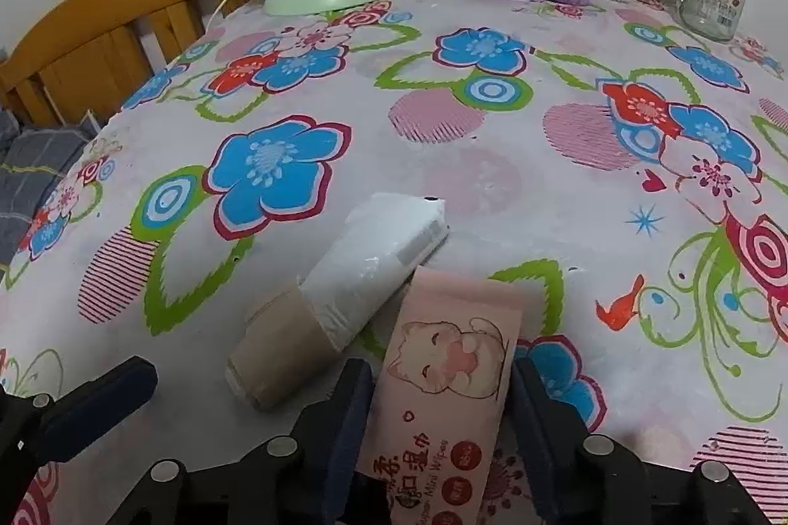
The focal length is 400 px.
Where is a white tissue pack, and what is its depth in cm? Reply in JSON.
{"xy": [376, 267], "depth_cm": 13.2}
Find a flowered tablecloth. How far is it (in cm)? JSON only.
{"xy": [572, 228], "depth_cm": 15.9}
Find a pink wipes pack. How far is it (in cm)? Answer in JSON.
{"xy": [448, 396], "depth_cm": 11.2}
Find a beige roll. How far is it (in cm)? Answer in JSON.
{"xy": [273, 359], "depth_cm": 11.4}
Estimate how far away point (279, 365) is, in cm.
11.3
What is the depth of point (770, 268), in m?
0.144
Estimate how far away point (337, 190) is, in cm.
17.5
